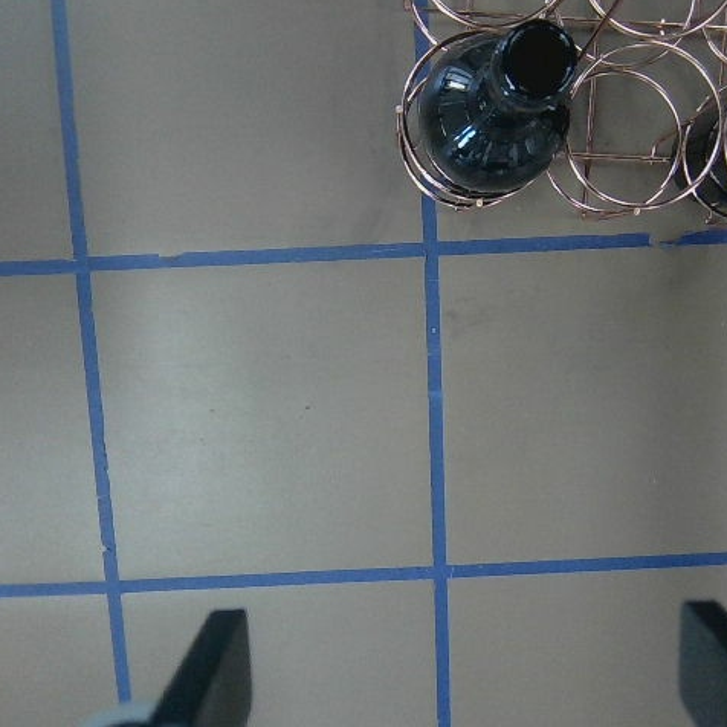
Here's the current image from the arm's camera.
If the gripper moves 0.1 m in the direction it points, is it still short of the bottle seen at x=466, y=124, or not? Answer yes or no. yes
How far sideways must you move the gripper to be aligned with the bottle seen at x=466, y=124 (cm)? right: 1.4 cm
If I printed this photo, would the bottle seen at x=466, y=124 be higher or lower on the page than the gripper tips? higher
